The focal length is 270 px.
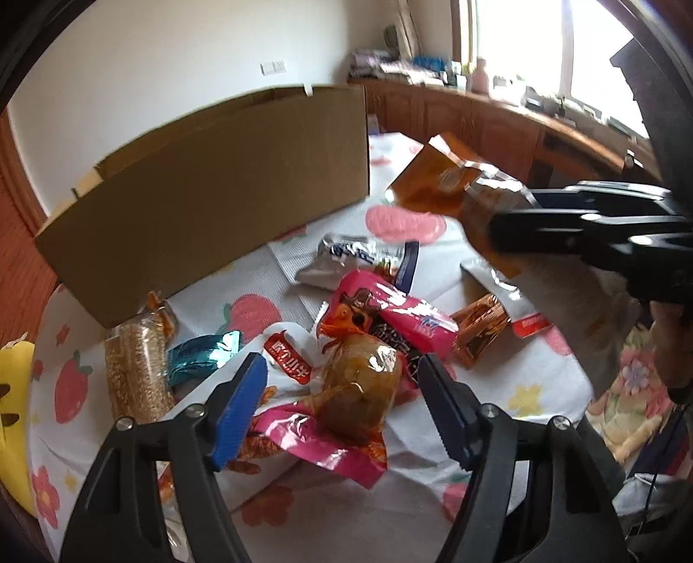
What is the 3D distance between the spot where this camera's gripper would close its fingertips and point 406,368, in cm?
3.5

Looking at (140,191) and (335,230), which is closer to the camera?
(140,191)

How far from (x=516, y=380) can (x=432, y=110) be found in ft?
5.204

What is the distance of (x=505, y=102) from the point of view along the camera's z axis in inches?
35.20

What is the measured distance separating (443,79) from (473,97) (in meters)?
0.377

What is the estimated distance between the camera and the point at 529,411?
0.126 metres

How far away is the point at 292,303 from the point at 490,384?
5.97 inches

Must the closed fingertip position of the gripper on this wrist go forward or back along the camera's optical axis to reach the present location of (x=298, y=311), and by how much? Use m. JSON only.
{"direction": "forward", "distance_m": 0.063}

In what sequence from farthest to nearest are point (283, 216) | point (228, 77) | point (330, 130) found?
point (228, 77) > point (283, 216) > point (330, 130)

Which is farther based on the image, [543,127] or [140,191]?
[543,127]

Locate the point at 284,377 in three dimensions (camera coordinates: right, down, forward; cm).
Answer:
(-3.5, 5.3, 14.7)

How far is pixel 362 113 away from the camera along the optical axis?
0.209 metres

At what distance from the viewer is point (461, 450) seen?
62 mm

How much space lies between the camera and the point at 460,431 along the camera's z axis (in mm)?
66

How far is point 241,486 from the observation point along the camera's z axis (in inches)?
4.17

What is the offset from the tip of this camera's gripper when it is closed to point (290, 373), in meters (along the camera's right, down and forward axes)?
(-0.032, 0.016, 0.019)

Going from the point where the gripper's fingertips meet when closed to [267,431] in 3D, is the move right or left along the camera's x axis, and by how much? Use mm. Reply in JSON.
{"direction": "left", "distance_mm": 32}

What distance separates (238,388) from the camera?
0.084 m

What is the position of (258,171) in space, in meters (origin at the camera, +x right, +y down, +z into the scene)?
(-0.069, -0.092, 0.192)

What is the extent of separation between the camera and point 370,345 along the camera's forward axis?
125 millimetres

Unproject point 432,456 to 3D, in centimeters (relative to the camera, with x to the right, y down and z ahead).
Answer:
(4.9, 9.3, 11.9)

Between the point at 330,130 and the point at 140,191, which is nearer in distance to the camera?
the point at 140,191

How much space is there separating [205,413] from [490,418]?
0.088 m

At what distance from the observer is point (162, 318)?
158 millimetres

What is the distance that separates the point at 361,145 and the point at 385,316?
0.178 m

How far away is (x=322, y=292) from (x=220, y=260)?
102 millimetres

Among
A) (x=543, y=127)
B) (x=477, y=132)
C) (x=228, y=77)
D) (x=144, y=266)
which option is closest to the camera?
(x=144, y=266)
